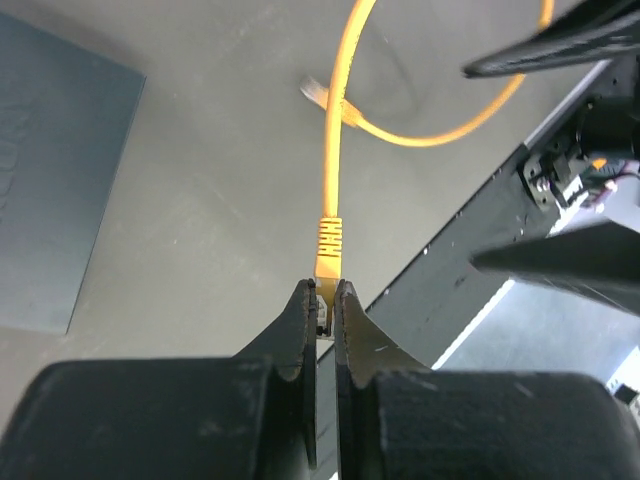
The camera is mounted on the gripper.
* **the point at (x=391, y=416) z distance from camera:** 3.1 cm.
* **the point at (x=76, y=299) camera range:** 22.7 cm.
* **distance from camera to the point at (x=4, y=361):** 24.1 cm.
